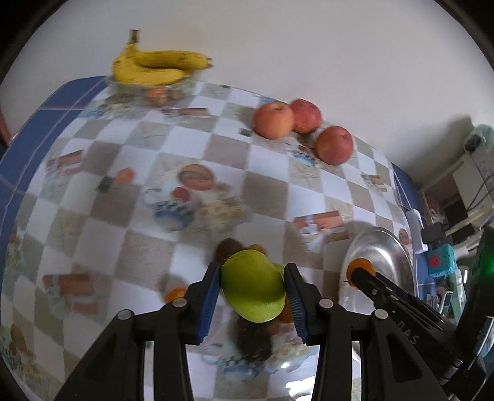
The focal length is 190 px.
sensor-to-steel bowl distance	0.286 metres
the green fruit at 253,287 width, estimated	0.036 metres
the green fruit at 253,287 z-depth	0.102 metres
